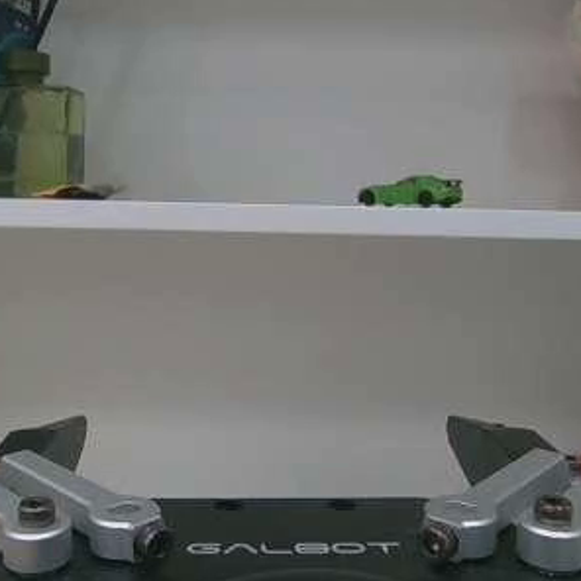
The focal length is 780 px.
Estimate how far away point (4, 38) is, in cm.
67.8
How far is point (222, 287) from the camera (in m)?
0.747
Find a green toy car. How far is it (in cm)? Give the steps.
Pixel: (411, 191)
Edge pixels: (360, 190), (462, 190)
Apparent size = 462 - 360 = 102 px
Physical size ≈ 7.9 cm
Depth = focal length · physical size / apparent size = 780 · 7.9 / 102 = 60.4 cm
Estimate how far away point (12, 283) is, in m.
0.750
